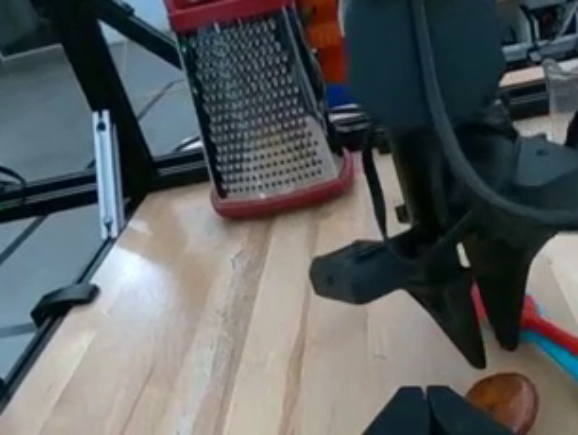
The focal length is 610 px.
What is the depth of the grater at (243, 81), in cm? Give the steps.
True size ≈ 12.2 cm
Edge pixels: (193, 93), (315, 64)
Apparent size = sqrt((315 - 193)^2 + (93 - 64)^2) = 125 px
Distance from the camera = focal length * true size / apparent size = 610 * 12.2 / 125 = 59.5 cm
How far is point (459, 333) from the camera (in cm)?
35.9
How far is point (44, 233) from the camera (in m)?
3.236
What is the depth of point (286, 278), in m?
0.529
